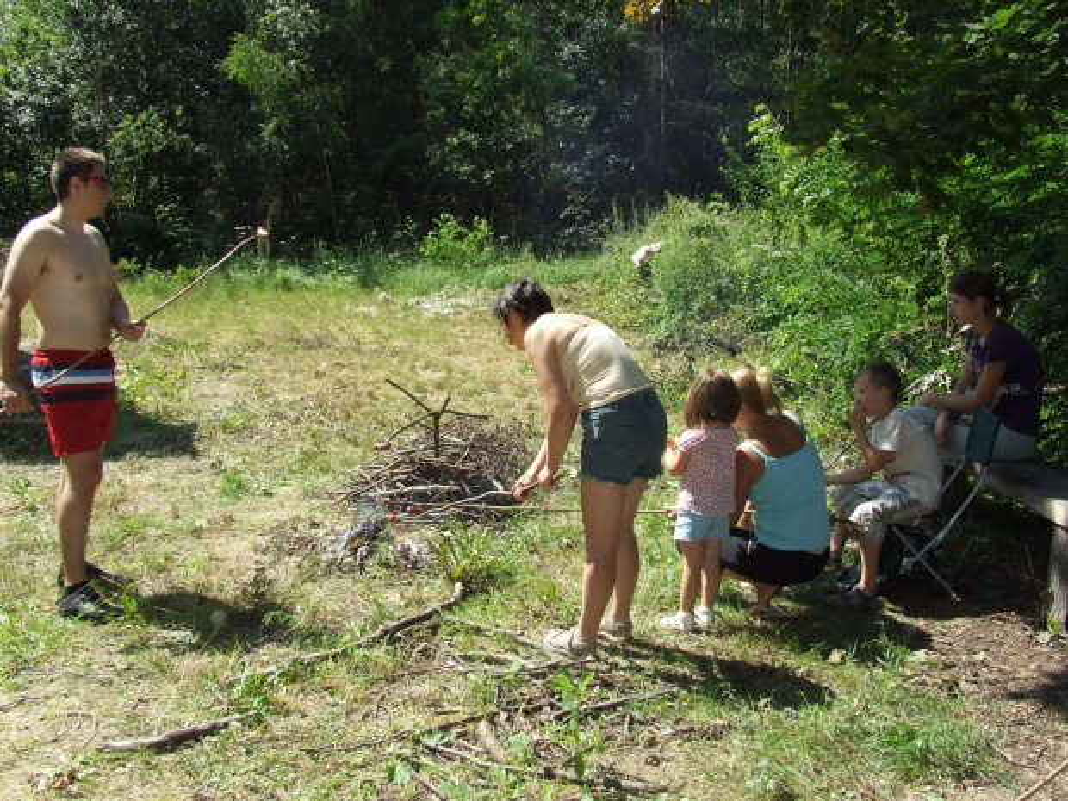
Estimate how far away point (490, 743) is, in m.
3.367
